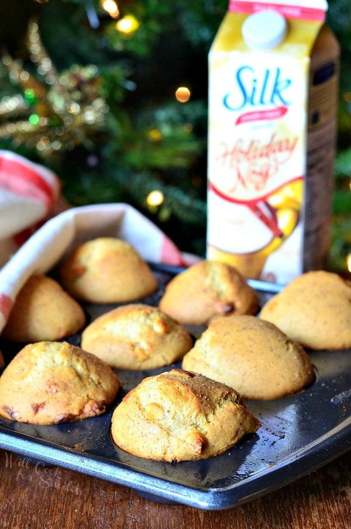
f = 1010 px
the white plastic cap at (264, 30) grasp width = 3.1 centimeters
far object the golden brown muffin at (180, 418) vs the white plastic cap at (264, 30) = the white plastic cap
the golden brown muffin at (180, 418) long side = 8.0 centimeters
3D dist the golden brown muffin at (180, 418) to the white plastic cap at (264, 30) = 28.4 centimeters
